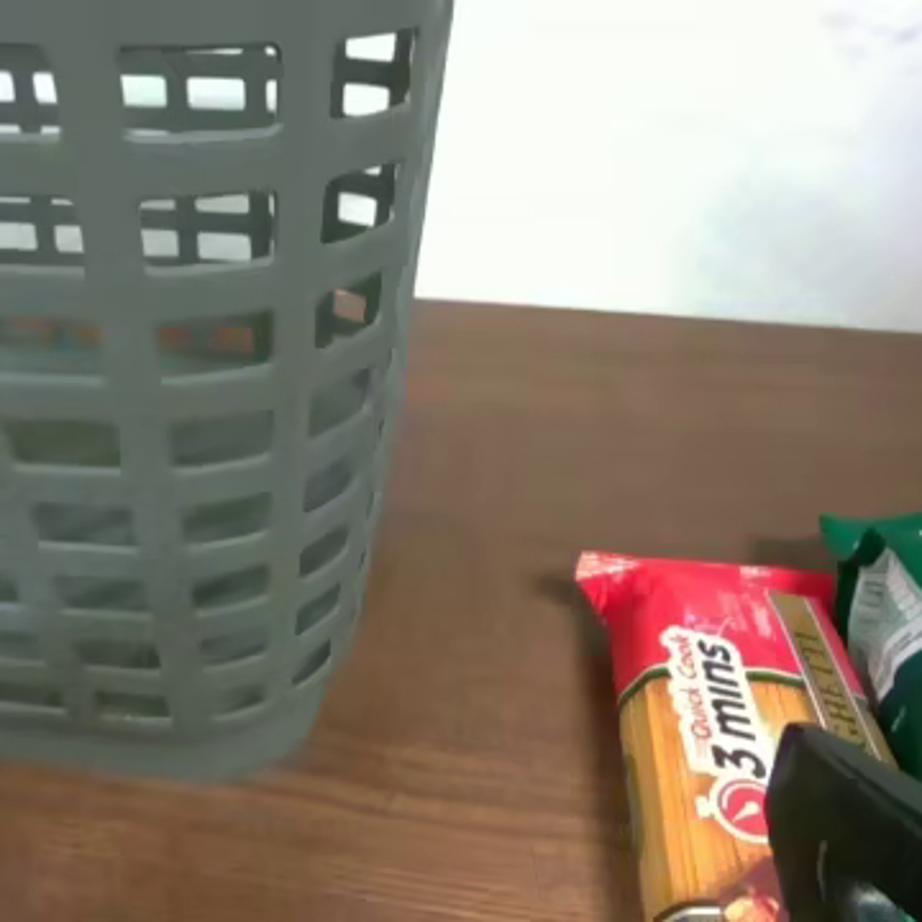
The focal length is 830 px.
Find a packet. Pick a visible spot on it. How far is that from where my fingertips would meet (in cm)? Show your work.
Where the fingertips would meet: at (357, 764), depth ≈ 9.5 cm
Packet: at (728, 651), depth ≈ 27.1 cm
Forward = object depth - fingertip depth = 27.1 - 9.5 = 17.6 cm
Right of the fingertips ≈ 12.1 cm
Down from the fingertips ≈ 2.8 cm
Total distance = √(forward² + right² + down²) = √(17.6² + 12.1² + 2.8²) = 21.5 cm
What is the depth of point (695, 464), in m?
0.429
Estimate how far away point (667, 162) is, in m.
0.536
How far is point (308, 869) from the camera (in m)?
0.245
